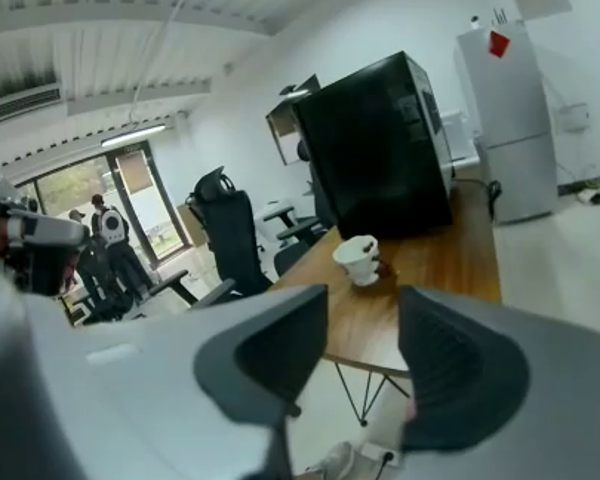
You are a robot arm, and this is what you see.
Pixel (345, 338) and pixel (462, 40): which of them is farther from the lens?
pixel (462, 40)

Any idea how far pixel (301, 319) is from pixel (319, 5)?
~310.2 centimetres

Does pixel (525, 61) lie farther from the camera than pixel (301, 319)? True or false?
true

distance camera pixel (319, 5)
~168.4 centimetres

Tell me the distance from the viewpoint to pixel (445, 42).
~115.6 centimetres

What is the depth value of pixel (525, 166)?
~99.6 centimetres

